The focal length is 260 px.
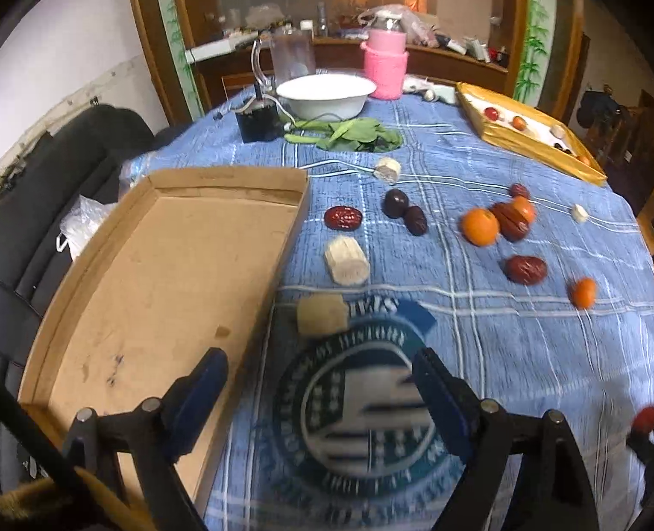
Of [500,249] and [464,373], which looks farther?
[500,249]

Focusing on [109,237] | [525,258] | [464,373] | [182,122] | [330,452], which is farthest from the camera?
[182,122]

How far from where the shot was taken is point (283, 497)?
0.106 meters

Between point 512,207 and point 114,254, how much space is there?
0.409 metres

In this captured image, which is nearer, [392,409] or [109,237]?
[392,409]

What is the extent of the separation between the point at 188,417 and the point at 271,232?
0.173 meters

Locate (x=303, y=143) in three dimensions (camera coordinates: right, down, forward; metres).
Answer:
(-0.030, -0.158, 0.312)

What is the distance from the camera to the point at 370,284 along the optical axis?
0.190 metres

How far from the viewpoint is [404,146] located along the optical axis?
0.968 ft

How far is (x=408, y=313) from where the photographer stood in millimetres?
175

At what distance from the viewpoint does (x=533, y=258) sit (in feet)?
0.580

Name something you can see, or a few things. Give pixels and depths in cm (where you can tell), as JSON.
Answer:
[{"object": "empty cardboard tray", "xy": [151, 284], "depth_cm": 18.9}, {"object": "jar", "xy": [385, 66], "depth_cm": 35.5}, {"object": "clear jug", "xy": [289, 56]}, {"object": "white bowl", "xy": [326, 96]}, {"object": "black chair", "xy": [44, 198]}, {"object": "small black box", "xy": [258, 121], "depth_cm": 29.5}]

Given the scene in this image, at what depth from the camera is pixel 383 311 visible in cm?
17.7

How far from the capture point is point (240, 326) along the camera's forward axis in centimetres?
17.1

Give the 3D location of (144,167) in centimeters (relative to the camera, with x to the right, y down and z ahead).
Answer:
(-56.6, -31.8, 63.3)

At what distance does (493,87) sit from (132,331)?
1.109m

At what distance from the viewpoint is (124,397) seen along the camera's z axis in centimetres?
13.2

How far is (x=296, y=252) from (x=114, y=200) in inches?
33.89
